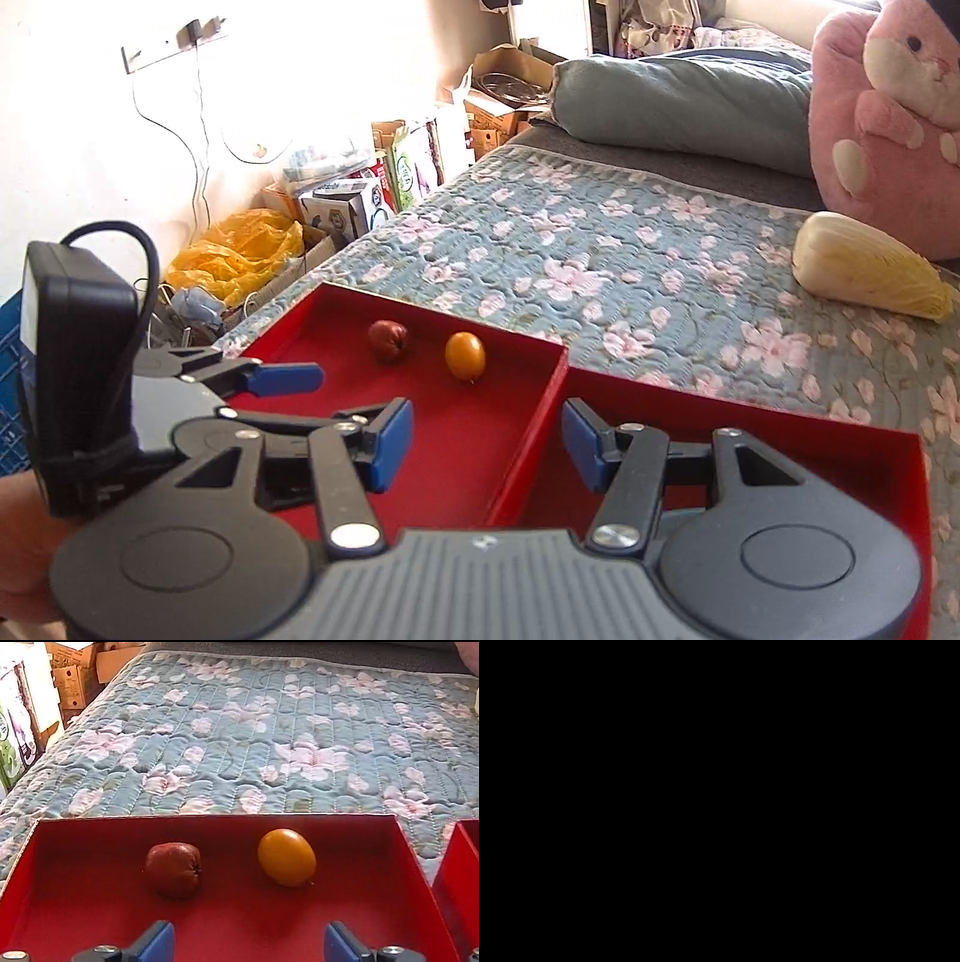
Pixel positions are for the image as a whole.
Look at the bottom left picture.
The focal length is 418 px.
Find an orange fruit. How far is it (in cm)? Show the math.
Pixel: (286, 857)
Edge pixels: (269, 832), (304, 884)
Size in the image = √((304 - 269)² + (884 - 832)²) = 63 px
Real size ≈ 3.8 cm
Distance = focal length × real size / size in the image = 418 × 3.8 / 63 = 25.2 cm
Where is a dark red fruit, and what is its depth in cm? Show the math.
Pixel: (173, 869)
Edge pixels: (144, 866), (200, 873)
Size in the image = √((200 - 144)² + (873 - 866)²) = 56 px
Real size ≈ 3.3 cm
Distance = focal length × real size / size in the image = 418 × 3.3 / 56 = 24.6 cm
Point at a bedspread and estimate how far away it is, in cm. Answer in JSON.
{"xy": [277, 734], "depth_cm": 40.0}
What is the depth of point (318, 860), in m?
0.27
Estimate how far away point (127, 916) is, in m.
0.23
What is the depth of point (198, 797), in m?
0.33
